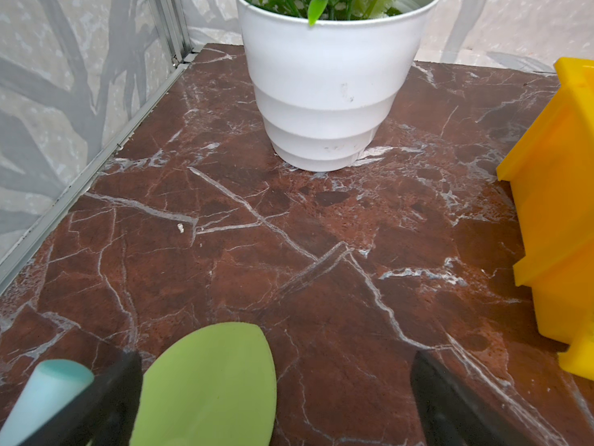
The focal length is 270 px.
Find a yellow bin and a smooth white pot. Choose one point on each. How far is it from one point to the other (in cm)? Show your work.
Yellow bin: pixel (591, 227), depth ≈ 12.9 cm
Smooth white pot: pixel (327, 71), depth ≈ 15.6 cm
Offset in the image plane ≈ 14.5 cm
Depth offset = 15.6 - 12.9 = 2.7 cm
Total distance = sqrt(offset in the image plane^2 + depth offset^2) = sqrt(14.5^2 + 2.7^2) = 14.7 cm
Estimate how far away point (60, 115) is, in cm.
28.9
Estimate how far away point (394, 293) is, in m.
0.18
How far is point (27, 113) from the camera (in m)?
0.26
